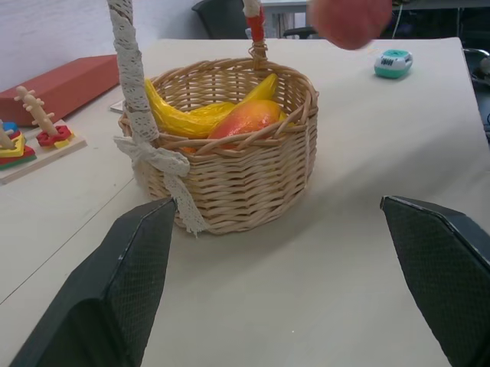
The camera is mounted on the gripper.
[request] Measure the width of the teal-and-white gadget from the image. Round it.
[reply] It measures about 6 centimetres.
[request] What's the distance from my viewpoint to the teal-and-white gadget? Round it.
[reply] Looks like 49 centimetres.
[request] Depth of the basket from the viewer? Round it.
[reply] It's about 22 centimetres away.
